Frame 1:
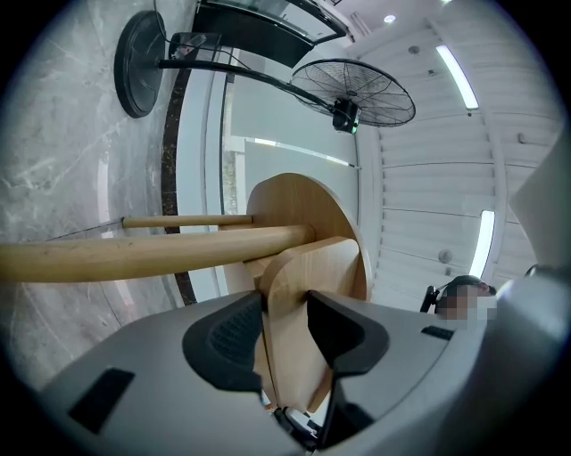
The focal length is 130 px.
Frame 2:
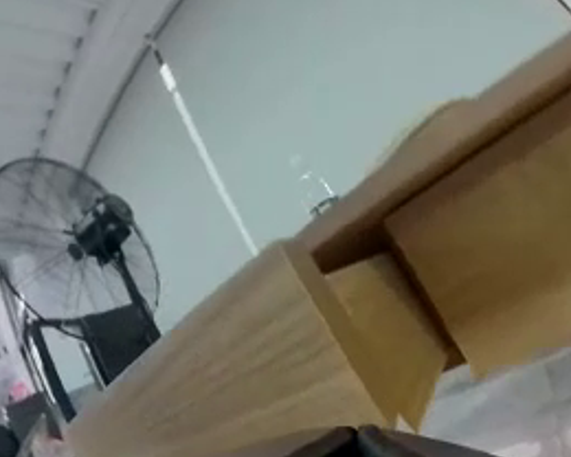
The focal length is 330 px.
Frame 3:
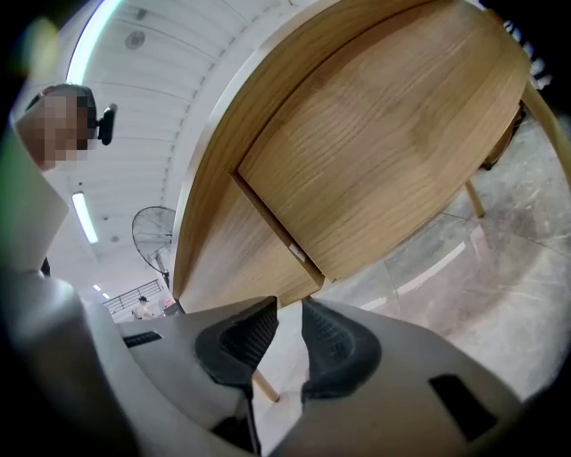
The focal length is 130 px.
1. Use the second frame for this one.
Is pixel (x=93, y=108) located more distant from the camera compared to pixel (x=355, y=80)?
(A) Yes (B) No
(A)
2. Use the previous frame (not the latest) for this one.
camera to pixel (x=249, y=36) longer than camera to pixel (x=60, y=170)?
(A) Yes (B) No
(A)
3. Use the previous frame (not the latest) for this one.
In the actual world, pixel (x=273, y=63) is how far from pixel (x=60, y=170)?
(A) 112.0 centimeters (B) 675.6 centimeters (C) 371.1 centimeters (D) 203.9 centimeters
(A)
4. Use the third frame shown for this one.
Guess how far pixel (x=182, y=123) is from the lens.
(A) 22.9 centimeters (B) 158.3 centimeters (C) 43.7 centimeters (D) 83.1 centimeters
(B)
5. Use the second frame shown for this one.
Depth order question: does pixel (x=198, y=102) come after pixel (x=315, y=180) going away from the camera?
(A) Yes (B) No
(A)
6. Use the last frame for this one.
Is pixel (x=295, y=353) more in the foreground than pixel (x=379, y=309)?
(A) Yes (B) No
(B)
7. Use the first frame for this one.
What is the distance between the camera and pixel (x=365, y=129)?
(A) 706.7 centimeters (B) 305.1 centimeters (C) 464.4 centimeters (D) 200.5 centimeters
(D)
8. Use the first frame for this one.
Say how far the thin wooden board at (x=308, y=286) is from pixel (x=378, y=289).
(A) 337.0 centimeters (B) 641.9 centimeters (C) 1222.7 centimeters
(A)
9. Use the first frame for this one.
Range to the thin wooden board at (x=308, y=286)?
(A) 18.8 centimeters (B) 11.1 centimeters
(B)
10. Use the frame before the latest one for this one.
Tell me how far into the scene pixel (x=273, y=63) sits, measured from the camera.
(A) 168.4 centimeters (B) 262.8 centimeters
(A)
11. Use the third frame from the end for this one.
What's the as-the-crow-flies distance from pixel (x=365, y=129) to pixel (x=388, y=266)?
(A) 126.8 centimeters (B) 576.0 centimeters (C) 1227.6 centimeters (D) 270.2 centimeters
(D)
